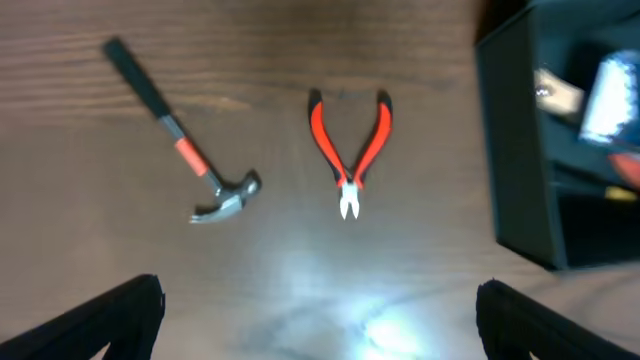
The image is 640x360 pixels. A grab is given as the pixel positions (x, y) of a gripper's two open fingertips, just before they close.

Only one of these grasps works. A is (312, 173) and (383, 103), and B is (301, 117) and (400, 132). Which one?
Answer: B

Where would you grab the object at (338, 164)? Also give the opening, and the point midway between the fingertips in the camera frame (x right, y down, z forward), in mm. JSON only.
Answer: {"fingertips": [[300, 143], [400, 135]], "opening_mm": 89, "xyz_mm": [25, -36, 288]}

